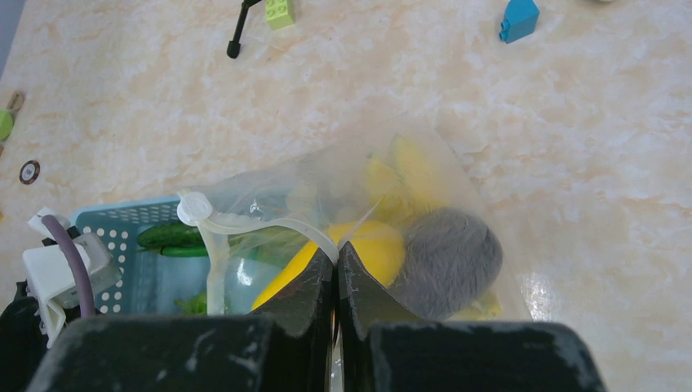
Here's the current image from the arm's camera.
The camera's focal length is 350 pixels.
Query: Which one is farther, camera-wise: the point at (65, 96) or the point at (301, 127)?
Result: The point at (65, 96)
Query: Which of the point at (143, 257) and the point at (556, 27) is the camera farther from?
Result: The point at (143, 257)
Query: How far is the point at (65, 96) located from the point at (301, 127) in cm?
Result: Roughly 43.7 centimetres
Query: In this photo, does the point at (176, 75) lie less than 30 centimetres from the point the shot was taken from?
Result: No
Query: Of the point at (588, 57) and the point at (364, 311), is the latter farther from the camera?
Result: No
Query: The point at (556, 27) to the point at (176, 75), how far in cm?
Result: Roughly 49.0 centimetres
